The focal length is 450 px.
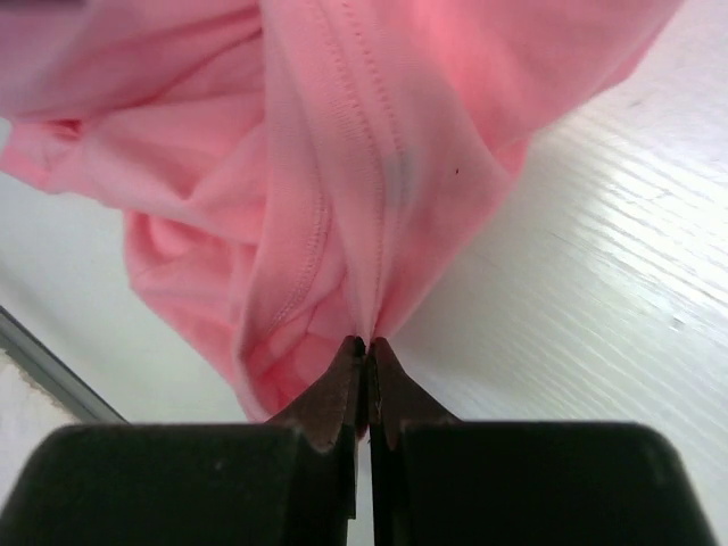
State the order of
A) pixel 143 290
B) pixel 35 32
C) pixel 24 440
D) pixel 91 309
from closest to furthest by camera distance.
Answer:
pixel 35 32 < pixel 143 290 < pixel 91 309 < pixel 24 440

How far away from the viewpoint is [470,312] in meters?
0.167

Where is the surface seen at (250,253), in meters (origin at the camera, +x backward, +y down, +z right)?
(-0.164, -0.008, -0.044)

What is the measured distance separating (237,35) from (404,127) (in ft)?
0.232

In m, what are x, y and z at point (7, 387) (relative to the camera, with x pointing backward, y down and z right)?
(-0.267, 0.067, -0.219)

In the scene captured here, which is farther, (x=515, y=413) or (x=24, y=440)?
(x=24, y=440)

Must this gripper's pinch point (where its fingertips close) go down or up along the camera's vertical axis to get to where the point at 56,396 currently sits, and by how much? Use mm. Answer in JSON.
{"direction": "down", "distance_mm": 47}

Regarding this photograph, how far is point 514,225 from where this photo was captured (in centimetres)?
15.6

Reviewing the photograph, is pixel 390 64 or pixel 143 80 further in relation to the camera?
pixel 143 80

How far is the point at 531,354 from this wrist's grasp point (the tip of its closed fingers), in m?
0.062

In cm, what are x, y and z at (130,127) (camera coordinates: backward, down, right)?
(-17.0, -5.7, -9.2)

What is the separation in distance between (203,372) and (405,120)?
0.160 m

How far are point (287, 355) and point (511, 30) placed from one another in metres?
0.127

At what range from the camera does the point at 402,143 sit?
126 mm

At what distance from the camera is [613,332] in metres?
0.150

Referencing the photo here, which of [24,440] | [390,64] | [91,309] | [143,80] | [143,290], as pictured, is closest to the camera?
[390,64]

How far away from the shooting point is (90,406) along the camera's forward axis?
0.252 meters

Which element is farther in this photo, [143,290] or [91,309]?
[91,309]

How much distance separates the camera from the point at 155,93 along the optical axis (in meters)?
0.170

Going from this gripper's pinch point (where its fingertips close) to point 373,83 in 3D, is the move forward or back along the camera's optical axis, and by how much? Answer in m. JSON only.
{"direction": "back", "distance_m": 0.027}

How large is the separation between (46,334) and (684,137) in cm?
31.9

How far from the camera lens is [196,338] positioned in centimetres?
18.6

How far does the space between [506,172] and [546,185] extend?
18mm

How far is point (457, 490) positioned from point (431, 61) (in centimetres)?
12.1

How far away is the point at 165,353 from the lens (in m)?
0.225

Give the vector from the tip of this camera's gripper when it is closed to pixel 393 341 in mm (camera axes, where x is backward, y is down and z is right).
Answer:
(-31, 3, 11)

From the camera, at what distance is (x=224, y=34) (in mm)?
149
